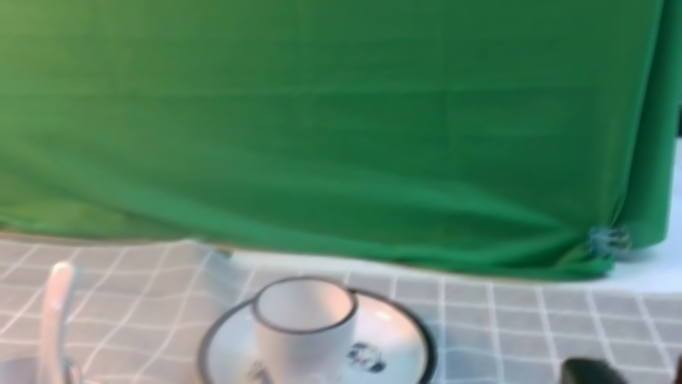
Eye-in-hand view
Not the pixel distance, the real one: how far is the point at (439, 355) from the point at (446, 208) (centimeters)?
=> approx 16.6 centimetres
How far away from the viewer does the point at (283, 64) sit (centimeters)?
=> 66.3 centimetres.
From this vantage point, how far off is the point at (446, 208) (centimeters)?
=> Its depth is about 68.5 centimetres.
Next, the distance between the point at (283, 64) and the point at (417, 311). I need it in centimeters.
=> 26.3 centimetres or so.
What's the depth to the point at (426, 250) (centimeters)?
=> Roughly 70.6 centimetres from the viewpoint.
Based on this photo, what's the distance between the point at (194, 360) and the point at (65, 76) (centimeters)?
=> Approximately 32.8 centimetres.
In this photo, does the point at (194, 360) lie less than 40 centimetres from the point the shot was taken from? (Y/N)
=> N.
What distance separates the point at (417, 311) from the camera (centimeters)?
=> 63.0 centimetres.
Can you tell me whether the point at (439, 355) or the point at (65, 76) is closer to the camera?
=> Closer: the point at (439, 355)
